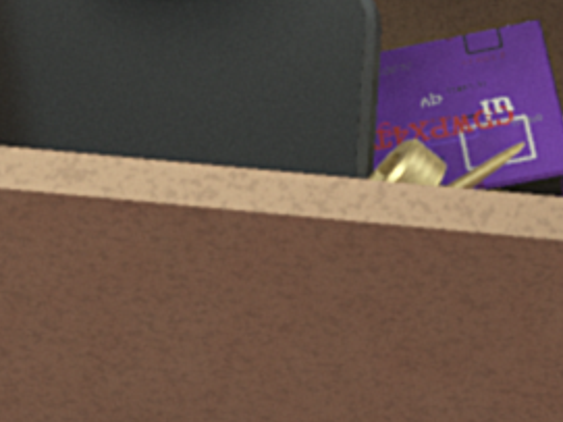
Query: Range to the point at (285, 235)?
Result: ~13.2 inches
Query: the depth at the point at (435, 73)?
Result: ~19.9 inches
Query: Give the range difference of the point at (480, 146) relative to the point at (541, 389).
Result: ~4.4 inches
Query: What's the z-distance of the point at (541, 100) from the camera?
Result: ~19.5 inches
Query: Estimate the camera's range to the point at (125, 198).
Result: ~12.9 inches
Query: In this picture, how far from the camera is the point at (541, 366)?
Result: ~14.6 inches
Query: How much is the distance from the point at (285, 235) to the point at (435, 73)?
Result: ~7.0 inches
